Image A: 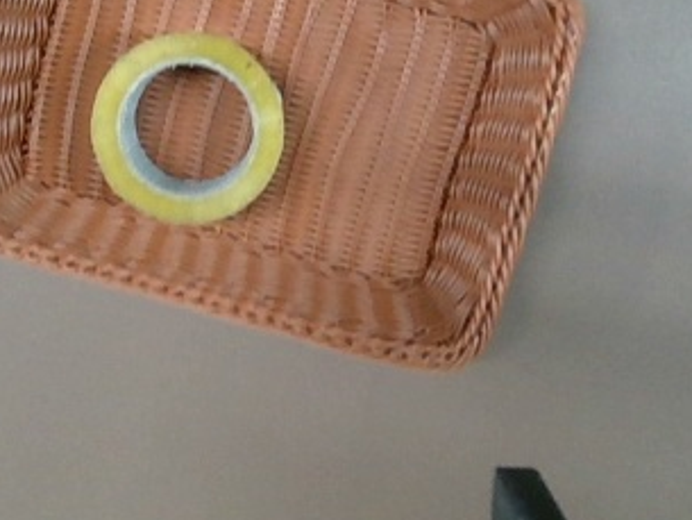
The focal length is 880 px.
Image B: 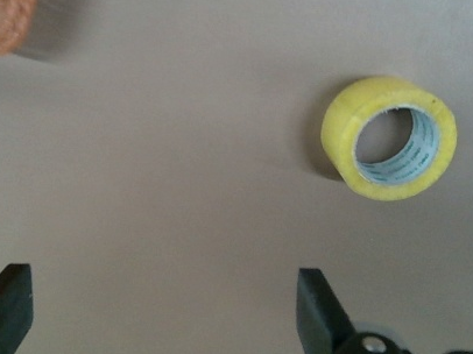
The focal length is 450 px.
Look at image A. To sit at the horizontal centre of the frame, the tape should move right.
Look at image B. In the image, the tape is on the right.
